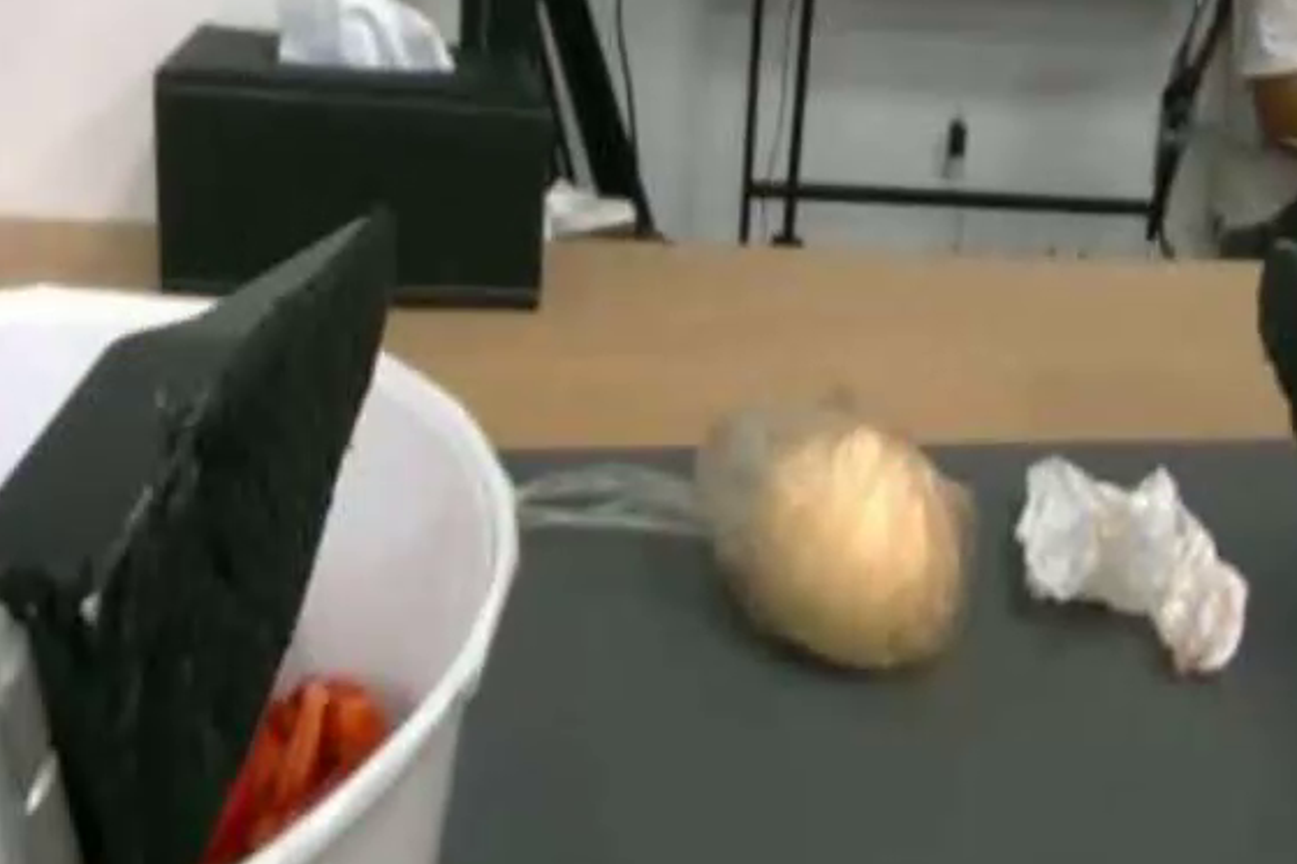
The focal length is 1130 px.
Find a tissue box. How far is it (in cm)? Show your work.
Position in the image: (276, 154)
Opposite edges: (157, 157), (548, 175)
Size in the image = √((548 - 157)² + (175 - 157)²) = 391 px
Physical size ≈ 20.0 cm
Distance from the camera = focal length × physical size / size in the image = 1130 × 20.0 / 391 = 57.8 cm
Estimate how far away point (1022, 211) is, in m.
3.325
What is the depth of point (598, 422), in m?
0.527
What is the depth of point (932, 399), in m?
0.579
